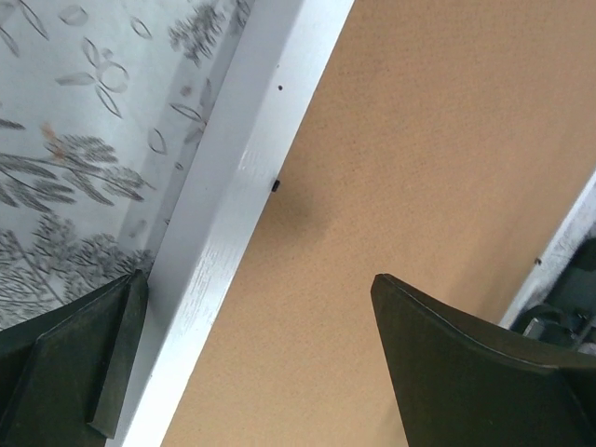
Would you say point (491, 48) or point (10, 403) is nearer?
point (10, 403)

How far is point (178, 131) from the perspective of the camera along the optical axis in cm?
13.3

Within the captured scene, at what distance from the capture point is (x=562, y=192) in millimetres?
355

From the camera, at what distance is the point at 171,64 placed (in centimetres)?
12.2

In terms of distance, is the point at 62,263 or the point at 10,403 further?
the point at 62,263

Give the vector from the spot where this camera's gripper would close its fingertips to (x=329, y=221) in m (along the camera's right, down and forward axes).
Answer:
(0.028, -0.021, 0.030)

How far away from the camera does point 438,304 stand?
112 millimetres

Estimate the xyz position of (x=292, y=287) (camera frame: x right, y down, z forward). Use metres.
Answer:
(-0.003, 0.029, 0.183)

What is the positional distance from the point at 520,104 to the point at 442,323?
0.199m

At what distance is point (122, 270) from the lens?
141mm

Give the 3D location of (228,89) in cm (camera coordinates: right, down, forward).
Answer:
(-2.3, -4.5, 13.3)

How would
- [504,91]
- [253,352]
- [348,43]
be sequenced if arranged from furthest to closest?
[504,91] → [253,352] → [348,43]

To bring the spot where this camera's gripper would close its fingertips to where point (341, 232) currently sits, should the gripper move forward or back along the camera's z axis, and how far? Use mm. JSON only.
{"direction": "forward", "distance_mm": 39}

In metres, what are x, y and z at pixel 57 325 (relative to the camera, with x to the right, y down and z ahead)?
(-0.055, 0.023, 0.087)

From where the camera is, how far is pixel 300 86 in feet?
0.422

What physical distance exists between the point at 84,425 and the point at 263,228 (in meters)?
0.089

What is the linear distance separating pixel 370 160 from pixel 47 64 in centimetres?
12.6

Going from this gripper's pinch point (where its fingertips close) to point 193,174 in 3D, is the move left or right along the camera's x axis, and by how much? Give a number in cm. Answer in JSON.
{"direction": "left", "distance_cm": 2.2}

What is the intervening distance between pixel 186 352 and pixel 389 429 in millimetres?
269

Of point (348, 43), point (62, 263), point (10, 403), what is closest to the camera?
point (10, 403)

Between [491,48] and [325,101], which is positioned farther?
[491,48]

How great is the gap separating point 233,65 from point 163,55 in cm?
2.4

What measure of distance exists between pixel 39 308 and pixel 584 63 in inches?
13.24

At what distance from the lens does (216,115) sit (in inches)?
5.33

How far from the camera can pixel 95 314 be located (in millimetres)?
100

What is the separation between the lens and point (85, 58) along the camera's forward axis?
0.107 metres

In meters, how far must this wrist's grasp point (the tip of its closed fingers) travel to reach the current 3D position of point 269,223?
0.023
